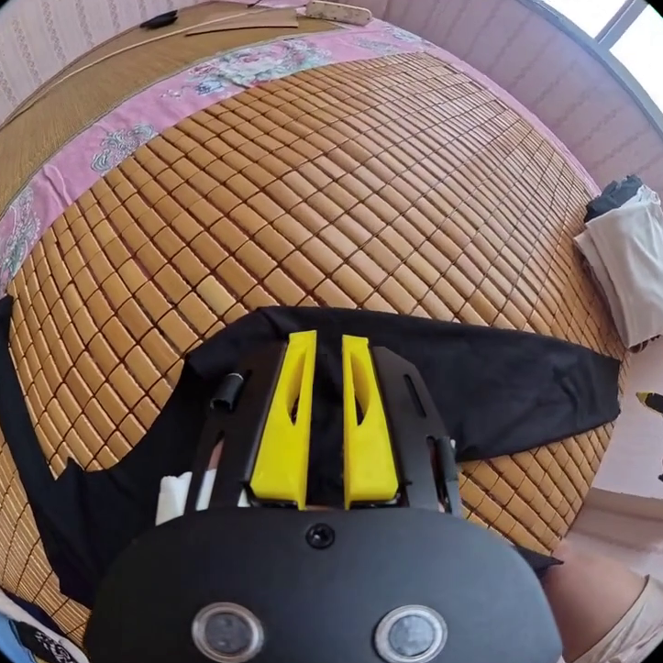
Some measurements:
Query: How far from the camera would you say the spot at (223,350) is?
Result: around 8.8 inches
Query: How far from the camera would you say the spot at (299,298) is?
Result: around 10.3 inches
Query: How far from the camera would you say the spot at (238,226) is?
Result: around 10.5 inches
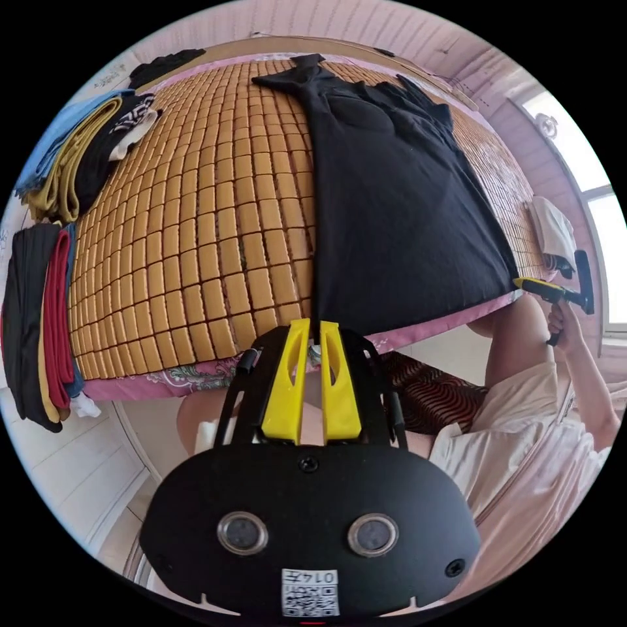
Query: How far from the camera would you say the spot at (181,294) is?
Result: around 7.2 inches
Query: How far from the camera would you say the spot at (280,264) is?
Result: around 7.9 inches
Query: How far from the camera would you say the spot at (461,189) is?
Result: around 9.5 inches
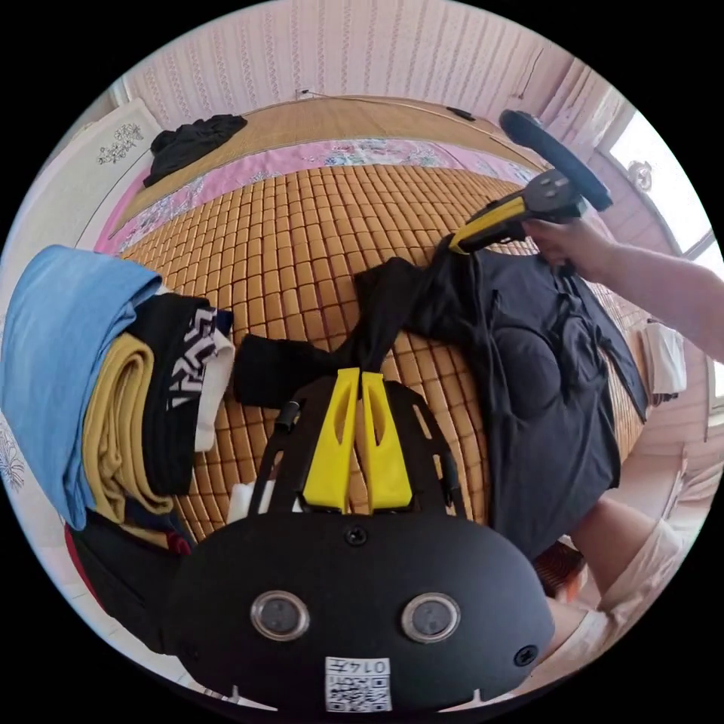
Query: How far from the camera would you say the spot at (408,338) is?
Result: around 10.2 inches
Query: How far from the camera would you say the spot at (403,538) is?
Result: around 1.8 inches
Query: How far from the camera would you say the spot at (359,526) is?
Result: around 1.9 inches
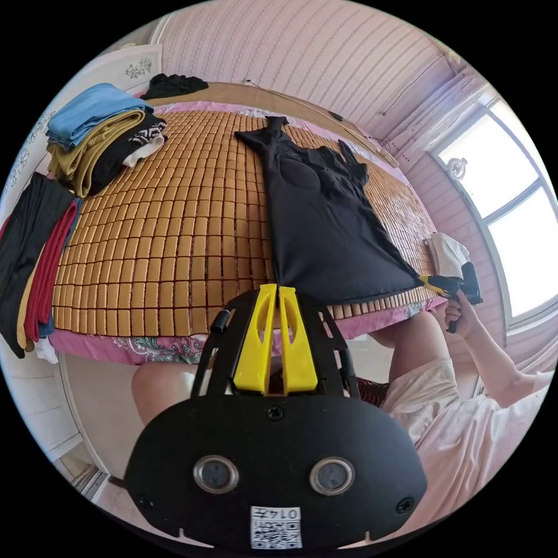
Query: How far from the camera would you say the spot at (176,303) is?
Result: around 8.9 inches
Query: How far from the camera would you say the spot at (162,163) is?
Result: around 10.7 inches
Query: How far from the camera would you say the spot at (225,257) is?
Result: around 10.9 inches
